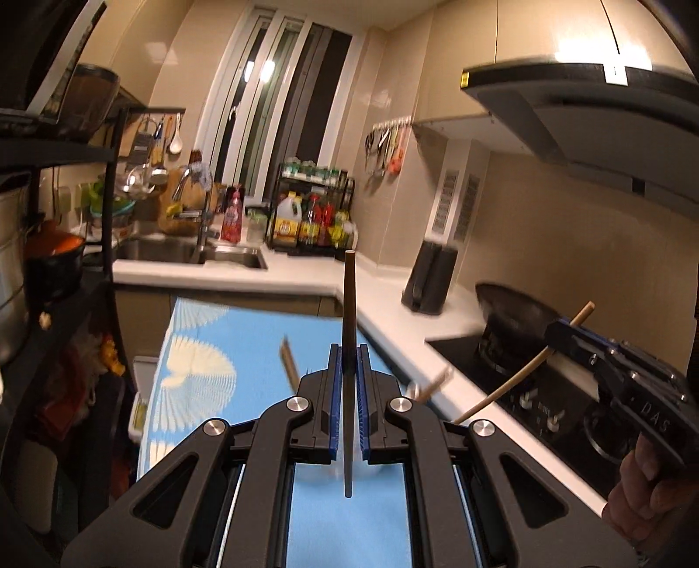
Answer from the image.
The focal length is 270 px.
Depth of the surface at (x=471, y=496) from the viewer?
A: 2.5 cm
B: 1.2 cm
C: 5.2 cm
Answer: C
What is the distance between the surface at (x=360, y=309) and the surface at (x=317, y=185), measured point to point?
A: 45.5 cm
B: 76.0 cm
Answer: B
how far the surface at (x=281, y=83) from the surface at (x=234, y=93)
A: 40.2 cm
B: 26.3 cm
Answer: B
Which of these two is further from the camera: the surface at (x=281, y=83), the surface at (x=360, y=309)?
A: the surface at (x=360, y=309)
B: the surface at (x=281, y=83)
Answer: B
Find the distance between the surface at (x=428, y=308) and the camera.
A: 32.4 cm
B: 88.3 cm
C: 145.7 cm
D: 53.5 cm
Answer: B
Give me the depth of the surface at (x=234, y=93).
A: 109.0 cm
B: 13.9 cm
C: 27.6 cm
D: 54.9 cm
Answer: A
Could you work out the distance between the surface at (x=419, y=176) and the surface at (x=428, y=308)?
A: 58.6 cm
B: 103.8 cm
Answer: A
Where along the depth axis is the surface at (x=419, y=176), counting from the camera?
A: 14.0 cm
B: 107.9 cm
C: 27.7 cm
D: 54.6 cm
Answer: B
